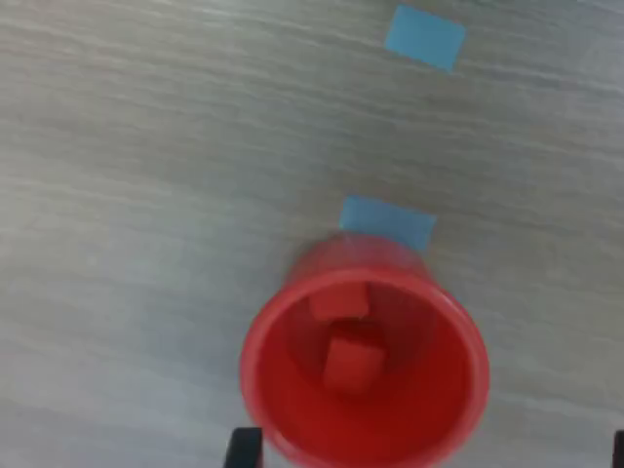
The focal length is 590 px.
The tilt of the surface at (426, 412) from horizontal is 87 degrees.
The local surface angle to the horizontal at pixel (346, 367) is 8 degrees.
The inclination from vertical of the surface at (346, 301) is 83 degrees.
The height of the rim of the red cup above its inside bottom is 2.8 in.
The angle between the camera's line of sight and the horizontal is 72 degrees.
